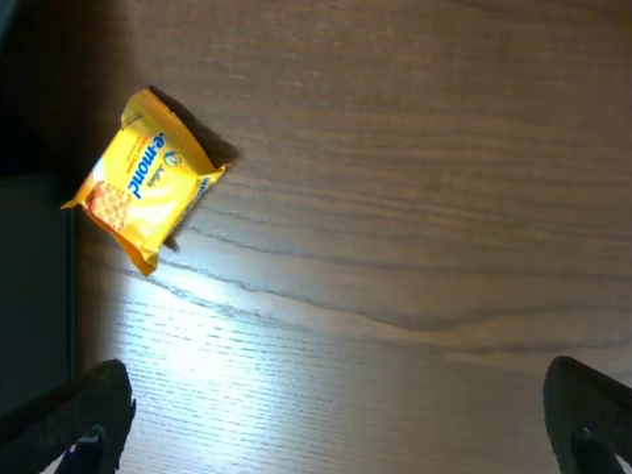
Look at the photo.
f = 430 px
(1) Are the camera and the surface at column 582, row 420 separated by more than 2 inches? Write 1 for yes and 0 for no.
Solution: 1
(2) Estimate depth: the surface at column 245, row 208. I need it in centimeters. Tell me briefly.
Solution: From the viewpoint of this photo, the surface at column 245, row 208 is 24.6 centimeters away.
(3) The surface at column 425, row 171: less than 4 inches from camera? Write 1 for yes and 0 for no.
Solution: 0
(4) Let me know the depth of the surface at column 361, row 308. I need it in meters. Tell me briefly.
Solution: The depth of the surface at column 361, row 308 is 0.253 meters.
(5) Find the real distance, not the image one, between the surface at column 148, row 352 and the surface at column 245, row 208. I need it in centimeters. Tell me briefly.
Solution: Straight-line distance, the surface at column 148, row 352 to the surface at column 245, row 208: 11.7 centimeters.
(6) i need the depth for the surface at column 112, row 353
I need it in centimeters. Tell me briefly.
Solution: The camera is separated from the surface at column 112, row 353 by 28.2 centimeters.
